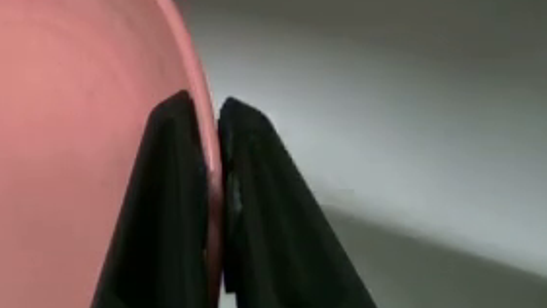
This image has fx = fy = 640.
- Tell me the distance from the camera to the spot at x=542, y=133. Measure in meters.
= 0.293
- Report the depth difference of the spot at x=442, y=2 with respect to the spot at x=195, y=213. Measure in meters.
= 0.234
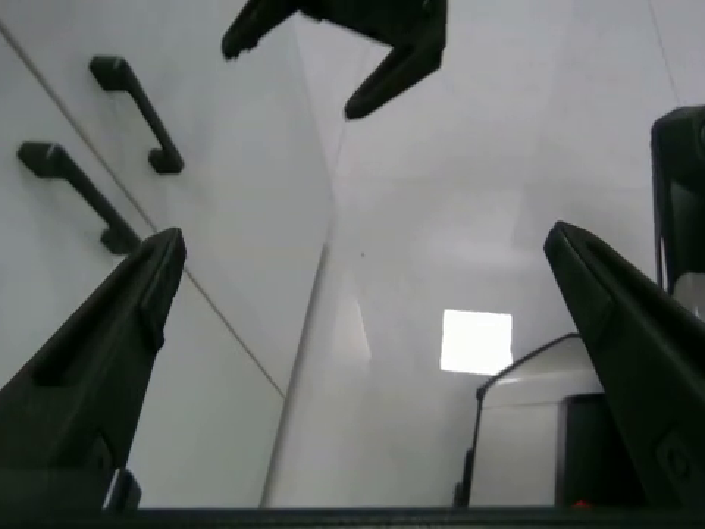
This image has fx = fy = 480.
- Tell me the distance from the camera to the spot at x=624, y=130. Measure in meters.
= 1.099
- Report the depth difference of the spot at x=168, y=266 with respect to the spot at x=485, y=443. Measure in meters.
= -0.447
